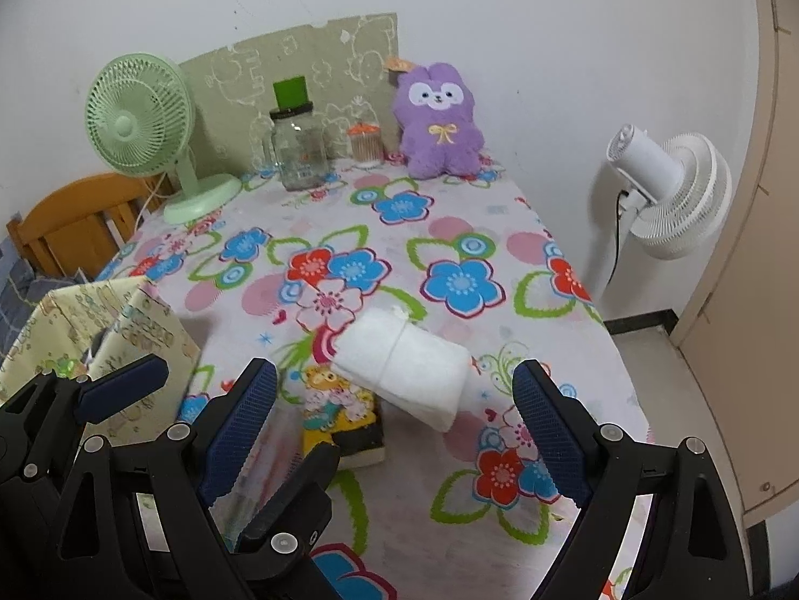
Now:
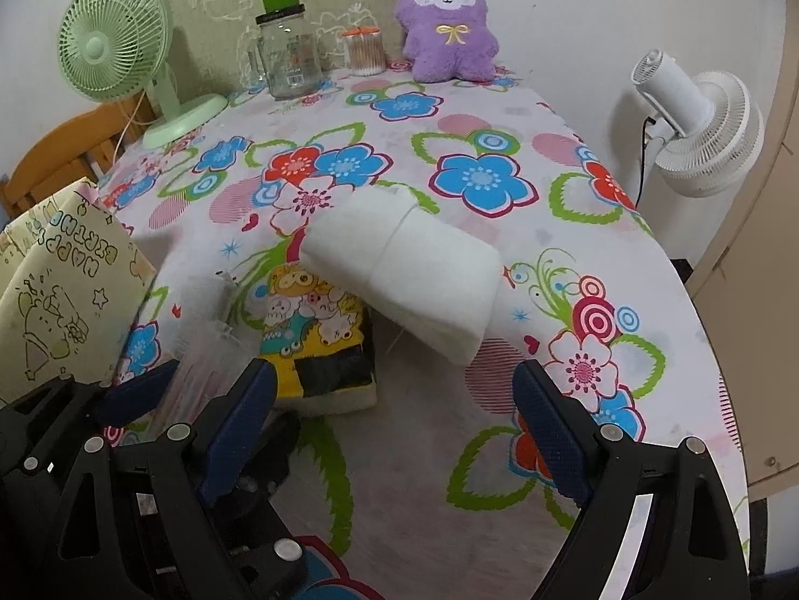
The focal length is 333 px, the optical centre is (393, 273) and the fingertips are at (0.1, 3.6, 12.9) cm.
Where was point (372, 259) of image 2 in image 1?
[380, 366]
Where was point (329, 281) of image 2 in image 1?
[349, 379]
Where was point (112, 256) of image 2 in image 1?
[170, 340]
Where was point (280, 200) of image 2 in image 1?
[302, 299]
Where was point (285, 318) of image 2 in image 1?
[321, 405]
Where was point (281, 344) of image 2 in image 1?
[319, 423]
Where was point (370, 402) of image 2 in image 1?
[381, 458]
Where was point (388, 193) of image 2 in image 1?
[389, 314]
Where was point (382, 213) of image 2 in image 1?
[385, 331]
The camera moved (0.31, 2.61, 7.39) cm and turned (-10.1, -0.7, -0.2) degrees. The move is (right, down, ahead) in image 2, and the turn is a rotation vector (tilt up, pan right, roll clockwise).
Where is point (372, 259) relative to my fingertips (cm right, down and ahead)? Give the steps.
Match in image 1: (380, 366)
Lens distortion: too large to triangulate
Depth by eye ≈ 13.6 cm
Right of the camera = (x − centre x) × depth / focal length = (372 − 393) × 13.6 / 333 = -0.9 cm
Down from the camera = (y − centre y) × depth / focal length = (259 − 273) × 13.6 / 333 = -0.6 cm
Offset = (right, down, depth) − fingertips = (-0.9, -0.6, 13.6) − (0.1, 3.6, 12.9) = (-1.0, -4.2, 0.7) cm
Between the fingers? no
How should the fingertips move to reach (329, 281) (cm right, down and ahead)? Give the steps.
Match in image 1: (349, 379)
Lens distortion: too large to triangulate
Depth by eye ≈ 14.6 cm
Right of the camera = (x − centre x) × depth / focal length = (329 − 393) × 14.6 / 333 = -2.8 cm
Down from the camera = (y − centre y) × depth / focal length = (281 − 273) × 14.6 / 333 = 0.4 cm
Offset = (right, down, depth) − fingertips = (-2.8, 0.4, 14.6) − (0.1, 3.6, 12.9) = (-2.9, -3.2, 1.7) cm
Between the fingers? no
